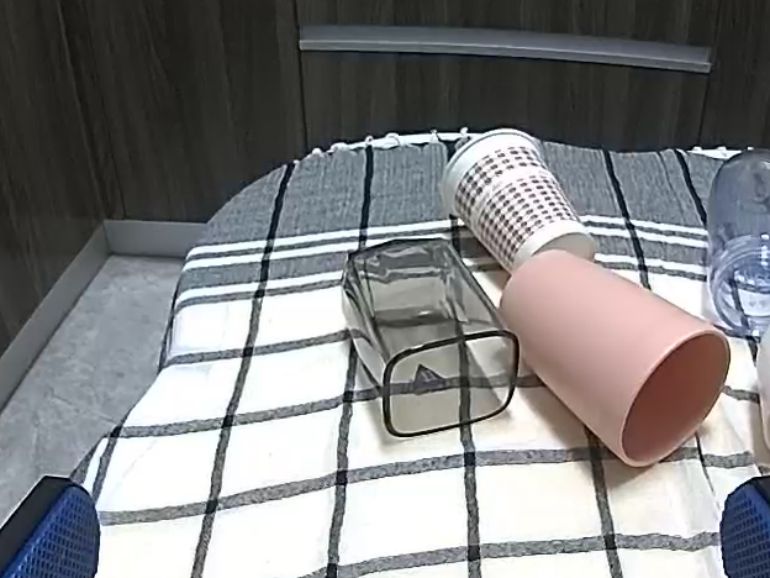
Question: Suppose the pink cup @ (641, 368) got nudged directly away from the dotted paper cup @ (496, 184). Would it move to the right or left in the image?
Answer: Right.

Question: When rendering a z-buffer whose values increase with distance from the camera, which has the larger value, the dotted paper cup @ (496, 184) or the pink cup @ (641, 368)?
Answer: The dotted paper cup.

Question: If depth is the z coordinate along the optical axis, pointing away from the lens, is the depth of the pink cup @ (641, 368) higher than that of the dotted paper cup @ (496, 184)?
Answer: No.

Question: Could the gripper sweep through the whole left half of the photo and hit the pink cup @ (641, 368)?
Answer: No.

